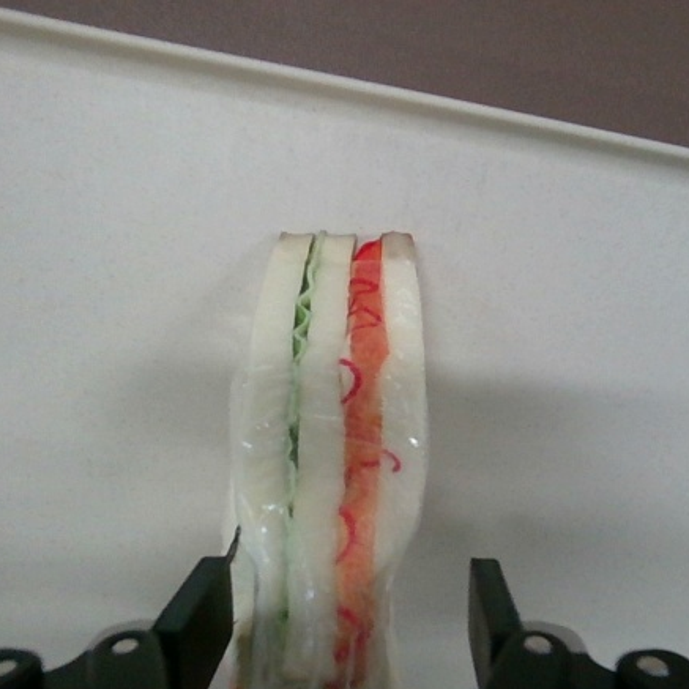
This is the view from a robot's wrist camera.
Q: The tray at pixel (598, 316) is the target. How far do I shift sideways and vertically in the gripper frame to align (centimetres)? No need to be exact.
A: You'd move 9 cm to the right and 7 cm up.
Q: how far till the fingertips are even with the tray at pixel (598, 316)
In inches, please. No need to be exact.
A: 3 in in the pointing direction.
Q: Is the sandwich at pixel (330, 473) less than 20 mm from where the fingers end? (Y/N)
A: N
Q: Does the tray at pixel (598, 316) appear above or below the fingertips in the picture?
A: The tray at pixel (598, 316) appears above the fingertips in the picture.
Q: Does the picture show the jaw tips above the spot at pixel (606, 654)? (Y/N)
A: Y.
